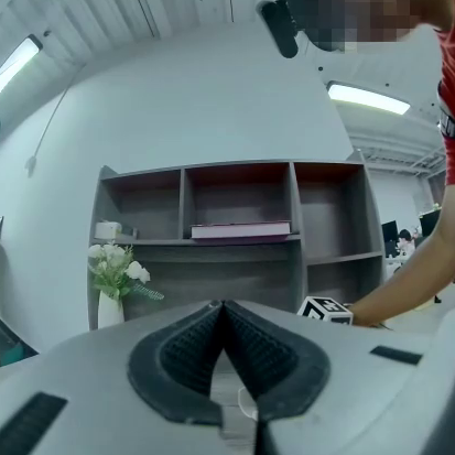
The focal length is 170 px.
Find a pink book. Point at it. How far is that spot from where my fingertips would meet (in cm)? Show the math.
Where the fingertips would meet: at (229, 291), depth ≈ 11.0 cm
Pink book: at (239, 230), depth ≈ 38.8 cm
Forward = object depth - fingertip depth = 38.8 - 11.0 = 27.8 cm
Right of the fingertips ≈ 4.3 cm
Down from the fingertips ≈ -1.7 cm
Straight-line distance = √(forward² + right² + down²) = √(27.8² + 4.3² + (-1.7)²) = 28.2 cm
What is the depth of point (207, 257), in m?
0.527
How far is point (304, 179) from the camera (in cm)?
51.6
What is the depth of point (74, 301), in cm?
57.1
